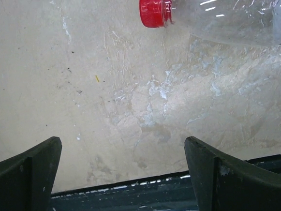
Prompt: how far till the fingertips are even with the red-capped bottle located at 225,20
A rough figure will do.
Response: roughly 101mm

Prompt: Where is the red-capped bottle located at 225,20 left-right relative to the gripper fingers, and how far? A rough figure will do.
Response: 91mm to the right

